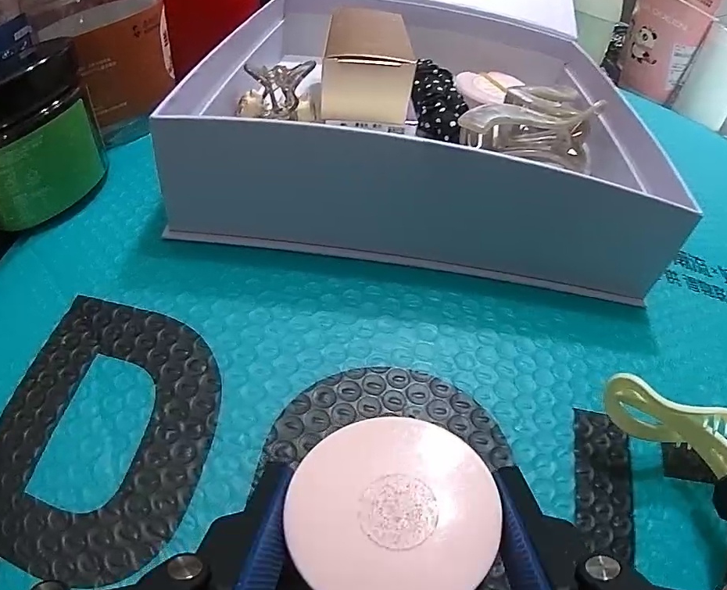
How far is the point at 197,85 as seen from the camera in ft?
0.636

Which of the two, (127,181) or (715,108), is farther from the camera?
(715,108)

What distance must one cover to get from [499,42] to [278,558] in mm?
358

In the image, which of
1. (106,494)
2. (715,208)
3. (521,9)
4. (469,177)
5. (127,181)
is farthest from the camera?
(521,9)

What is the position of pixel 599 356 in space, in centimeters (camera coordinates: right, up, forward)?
(9.7, -2.3, 17.8)

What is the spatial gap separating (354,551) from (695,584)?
5.08 inches

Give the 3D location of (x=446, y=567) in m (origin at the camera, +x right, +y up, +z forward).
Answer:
(0.018, -0.058, 0.090)

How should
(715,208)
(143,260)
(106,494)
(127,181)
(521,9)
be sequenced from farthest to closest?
1. (521,9)
2. (715,208)
3. (127,181)
4. (143,260)
5. (106,494)

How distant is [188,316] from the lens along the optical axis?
171mm

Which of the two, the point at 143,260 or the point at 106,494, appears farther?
the point at 143,260

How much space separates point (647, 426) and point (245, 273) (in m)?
0.162

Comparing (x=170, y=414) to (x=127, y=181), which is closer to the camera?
(x=170, y=414)

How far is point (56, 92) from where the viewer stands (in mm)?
170

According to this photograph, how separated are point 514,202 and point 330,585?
0.468ft

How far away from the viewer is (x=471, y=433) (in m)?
0.151

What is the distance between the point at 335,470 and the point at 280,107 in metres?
0.194

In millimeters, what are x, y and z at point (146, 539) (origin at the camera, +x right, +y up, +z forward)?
(-64, -68, 115)

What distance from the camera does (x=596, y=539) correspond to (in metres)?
0.128

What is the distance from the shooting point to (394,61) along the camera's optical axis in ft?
0.694

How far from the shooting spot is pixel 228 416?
14.7 centimetres

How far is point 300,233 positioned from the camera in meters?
0.191

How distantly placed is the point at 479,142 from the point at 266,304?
137mm

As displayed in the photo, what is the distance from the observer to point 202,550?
82mm
